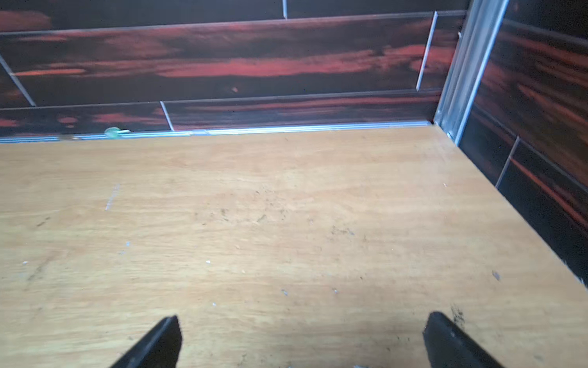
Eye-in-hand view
- For the surface at column 137, row 141 and the surface at column 268, row 26, whose distance to the camera is larger?
= surface at column 137, row 141
- For the surface at column 432, row 38 and the surface at column 258, row 207, whose distance to the camera is larger?
= surface at column 432, row 38
- For the surface at column 458, row 163 and the surface at column 18, row 307, whose distance to the camera is larger?
= surface at column 458, row 163
- Please compute the straight-line distance between the surface at column 137, row 141 and the surface at column 39, row 63. In cm, please. Number only.
= 18.2
- quick q: the surface at column 39, row 63 under 90 centimetres from the cam? Reply YES or NO.
= YES.
